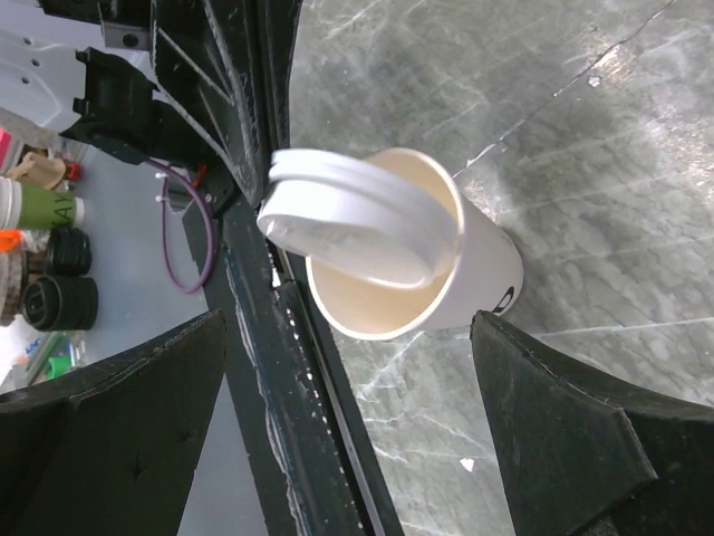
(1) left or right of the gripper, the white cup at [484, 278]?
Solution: right
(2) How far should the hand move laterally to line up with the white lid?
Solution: 0.003 metres left
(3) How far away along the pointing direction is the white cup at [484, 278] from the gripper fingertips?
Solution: 0.045 metres
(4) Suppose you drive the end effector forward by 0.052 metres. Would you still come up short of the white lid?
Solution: no
